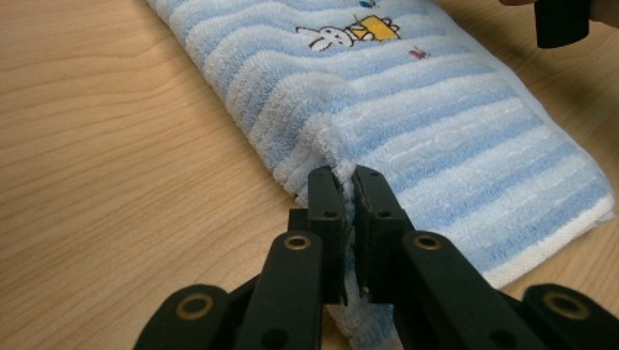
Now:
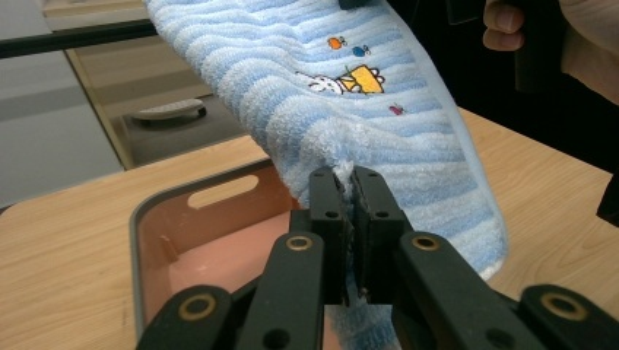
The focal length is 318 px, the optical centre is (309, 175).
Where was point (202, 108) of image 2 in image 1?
out of view
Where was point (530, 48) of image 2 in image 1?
moved
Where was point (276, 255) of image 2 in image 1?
on the gripper
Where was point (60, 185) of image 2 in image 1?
out of view
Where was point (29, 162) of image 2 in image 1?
out of view
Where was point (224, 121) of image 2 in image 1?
out of view
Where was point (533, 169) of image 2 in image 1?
out of view
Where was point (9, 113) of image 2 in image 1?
out of view
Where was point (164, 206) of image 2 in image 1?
out of view
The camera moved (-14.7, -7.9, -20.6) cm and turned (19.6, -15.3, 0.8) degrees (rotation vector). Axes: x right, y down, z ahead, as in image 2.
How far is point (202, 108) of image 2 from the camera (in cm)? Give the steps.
Match in image 1: out of view, so can't triangulate
Depth by eye: about 195.5 cm
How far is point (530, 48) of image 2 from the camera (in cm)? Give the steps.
Match in image 1: it moved, so can't triangulate
Depth by eye: about 18.6 cm
